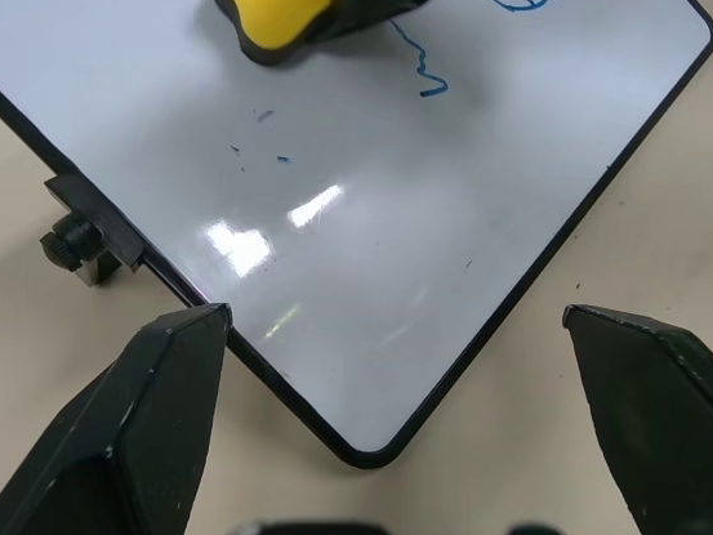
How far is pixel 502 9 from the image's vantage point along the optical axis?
0.643 feet

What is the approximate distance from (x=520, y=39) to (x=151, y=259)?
0.521 ft

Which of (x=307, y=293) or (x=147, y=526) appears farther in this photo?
(x=307, y=293)

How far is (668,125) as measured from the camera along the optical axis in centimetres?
23.6

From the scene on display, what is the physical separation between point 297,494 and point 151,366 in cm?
10.3

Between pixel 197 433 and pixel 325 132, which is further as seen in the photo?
pixel 325 132

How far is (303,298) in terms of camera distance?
0.146 m

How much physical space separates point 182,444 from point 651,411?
2.79 inches

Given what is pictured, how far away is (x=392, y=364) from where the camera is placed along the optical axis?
15.0cm

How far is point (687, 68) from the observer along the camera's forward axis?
0.235 metres

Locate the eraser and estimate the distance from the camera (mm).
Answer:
[281,12], 148 mm

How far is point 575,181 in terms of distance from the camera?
0.631 ft

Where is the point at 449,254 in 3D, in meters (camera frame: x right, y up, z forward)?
(0.030, 0.004, 0.165)

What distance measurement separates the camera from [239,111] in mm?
151

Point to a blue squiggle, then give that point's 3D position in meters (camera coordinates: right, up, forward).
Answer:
(422, 67), at (0.023, 0.069, 0.176)

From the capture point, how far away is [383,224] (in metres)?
0.160

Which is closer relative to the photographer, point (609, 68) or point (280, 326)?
point (280, 326)

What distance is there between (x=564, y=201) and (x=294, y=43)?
11.0cm

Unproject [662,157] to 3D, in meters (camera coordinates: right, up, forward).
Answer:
(0.137, 0.049, 0.225)
